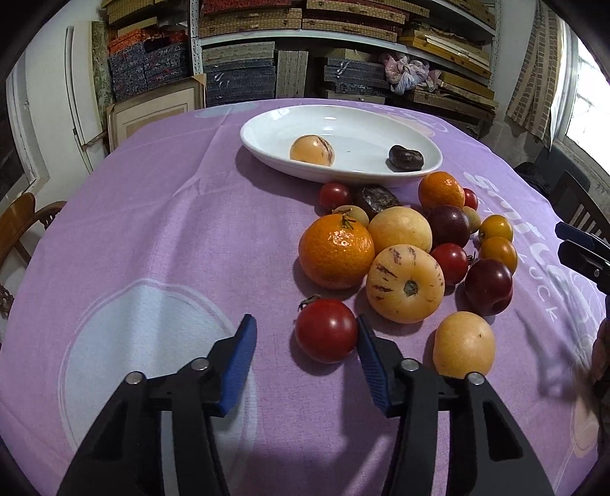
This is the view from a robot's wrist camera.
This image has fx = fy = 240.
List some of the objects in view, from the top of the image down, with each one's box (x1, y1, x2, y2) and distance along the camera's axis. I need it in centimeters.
- wooden picture frame: [108, 74, 205, 152], 90.2 cm
- white oval plate: [240, 105, 443, 186], 31.2 cm
- small tan fruit: [289, 135, 334, 166], 20.6 cm
- dark brown date: [388, 145, 424, 172], 23.1 cm
- red cherry tomato: [319, 183, 352, 211], 18.6 cm
- red cherry tomato: [463, 188, 478, 210], 19.6 cm
- small tan fruit: [332, 205, 369, 227], 16.5 cm
- small tan fruit: [462, 206, 481, 234], 17.6 cm
- small tan fruit: [369, 206, 432, 254], 13.8 cm
- red cherry tomato: [430, 243, 469, 285], 13.7 cm
- small tan fruit: [366, 245, 445, 324], 11.5 cm
- red cherry tomato: [295, 299, 358, 364], 10.3 cm
- small tan fruit: [433, 311, 496, 378], 9.6 cm

